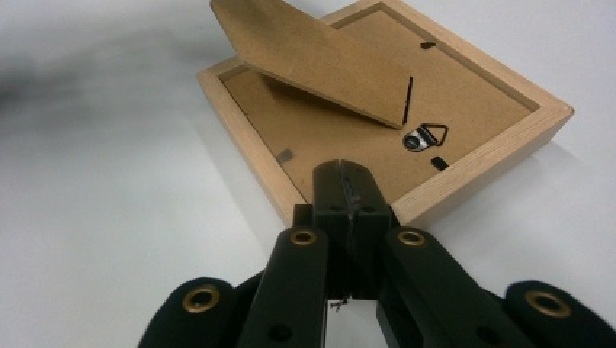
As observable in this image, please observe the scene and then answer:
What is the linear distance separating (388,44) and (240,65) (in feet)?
0.248

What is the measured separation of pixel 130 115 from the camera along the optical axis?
7.42 inches

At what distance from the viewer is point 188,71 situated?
0.206 meters

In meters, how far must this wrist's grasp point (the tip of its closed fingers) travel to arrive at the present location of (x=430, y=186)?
0.034

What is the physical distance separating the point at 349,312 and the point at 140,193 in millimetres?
114

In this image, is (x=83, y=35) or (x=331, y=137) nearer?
(x=331, y=137)

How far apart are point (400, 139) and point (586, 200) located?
3.41 inches

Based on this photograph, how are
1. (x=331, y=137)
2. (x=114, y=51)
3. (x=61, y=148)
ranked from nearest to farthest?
(x=331, y=137) → (x=61, y=148) → (x=114, y=51)

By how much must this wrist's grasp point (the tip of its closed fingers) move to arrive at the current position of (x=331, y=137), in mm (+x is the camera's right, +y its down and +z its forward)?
(1, -22, 18)

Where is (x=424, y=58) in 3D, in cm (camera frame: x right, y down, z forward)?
(5.7, -5.6, 15.2)

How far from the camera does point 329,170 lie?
0.297 ft

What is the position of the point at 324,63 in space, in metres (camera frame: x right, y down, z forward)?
(0.007, -0.045, 0.127)

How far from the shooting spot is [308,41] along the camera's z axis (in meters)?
0.129

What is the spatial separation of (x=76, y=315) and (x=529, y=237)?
18.7 cm

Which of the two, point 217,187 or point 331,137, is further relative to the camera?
point 217,187

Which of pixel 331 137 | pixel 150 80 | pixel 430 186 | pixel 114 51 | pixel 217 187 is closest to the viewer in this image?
pixel 430 186

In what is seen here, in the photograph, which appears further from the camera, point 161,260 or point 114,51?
point 114,51

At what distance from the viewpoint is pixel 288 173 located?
0.403 feet

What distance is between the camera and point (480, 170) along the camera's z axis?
0.368ft

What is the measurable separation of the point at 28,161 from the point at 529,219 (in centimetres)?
25.4

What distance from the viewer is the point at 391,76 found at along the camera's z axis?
0.140 meters

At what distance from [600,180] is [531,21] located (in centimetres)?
12.2

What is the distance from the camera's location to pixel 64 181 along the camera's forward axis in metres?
0.165

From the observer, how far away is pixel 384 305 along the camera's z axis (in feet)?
0.239

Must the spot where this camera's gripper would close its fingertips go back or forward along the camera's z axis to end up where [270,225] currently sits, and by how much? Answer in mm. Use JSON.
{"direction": "forward", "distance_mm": 29}

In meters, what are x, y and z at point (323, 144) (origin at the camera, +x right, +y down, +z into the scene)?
(0.006, -0.012, 0.129)

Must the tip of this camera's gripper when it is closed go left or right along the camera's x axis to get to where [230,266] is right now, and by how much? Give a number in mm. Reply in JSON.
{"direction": "left", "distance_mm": 41}
